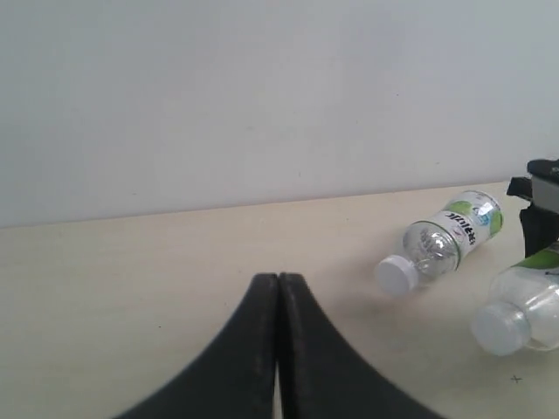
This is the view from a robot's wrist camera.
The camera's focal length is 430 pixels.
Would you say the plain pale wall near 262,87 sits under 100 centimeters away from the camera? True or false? true
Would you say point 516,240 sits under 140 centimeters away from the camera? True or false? true
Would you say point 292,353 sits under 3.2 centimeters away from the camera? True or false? false
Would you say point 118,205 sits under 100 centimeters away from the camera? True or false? true
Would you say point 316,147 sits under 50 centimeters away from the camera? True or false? false
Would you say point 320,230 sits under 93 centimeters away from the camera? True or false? true
